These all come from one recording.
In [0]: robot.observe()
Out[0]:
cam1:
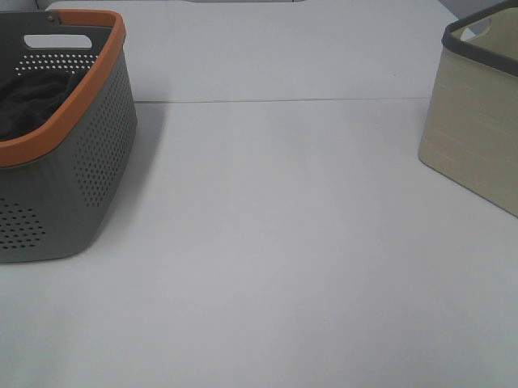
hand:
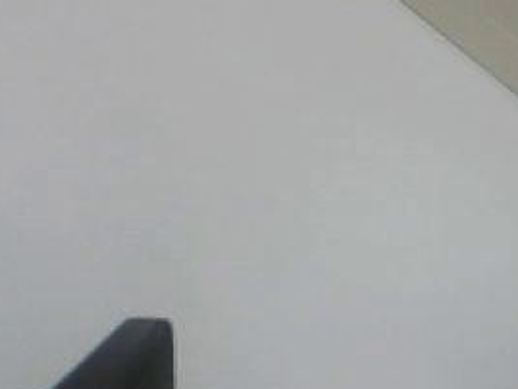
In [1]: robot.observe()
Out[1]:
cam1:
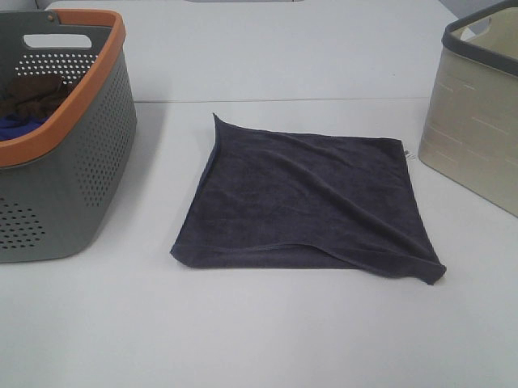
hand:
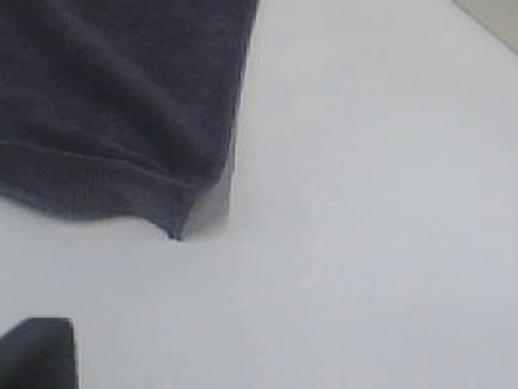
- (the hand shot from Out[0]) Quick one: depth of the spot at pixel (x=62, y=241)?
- It's about 42.3 centimeters away.
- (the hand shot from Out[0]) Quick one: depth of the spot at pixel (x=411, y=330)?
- Close to 38.6 centimeters.
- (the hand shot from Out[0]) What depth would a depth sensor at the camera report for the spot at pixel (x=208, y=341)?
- About 39.1 centimeters.
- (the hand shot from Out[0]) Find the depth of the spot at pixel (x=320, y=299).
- About 39.8 centimeters from the camera.
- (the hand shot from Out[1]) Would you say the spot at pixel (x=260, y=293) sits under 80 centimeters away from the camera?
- yes
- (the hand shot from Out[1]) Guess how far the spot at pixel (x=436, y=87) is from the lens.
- About 45.6 centimeters.
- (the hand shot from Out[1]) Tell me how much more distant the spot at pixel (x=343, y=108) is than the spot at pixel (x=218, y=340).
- That's about 6.3 centimeters.
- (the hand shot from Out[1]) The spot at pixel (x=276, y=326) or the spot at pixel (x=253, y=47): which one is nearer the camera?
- The spot at pixel (x=276, y=326) is closer to the camera.
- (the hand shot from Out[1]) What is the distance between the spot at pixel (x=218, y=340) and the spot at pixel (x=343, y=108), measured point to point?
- Looks like 12.9 centimeters.
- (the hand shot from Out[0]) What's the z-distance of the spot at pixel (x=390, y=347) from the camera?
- The depth is 38.3 centimeters.
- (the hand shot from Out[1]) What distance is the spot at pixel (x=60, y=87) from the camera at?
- That's 47.0 centimeters.
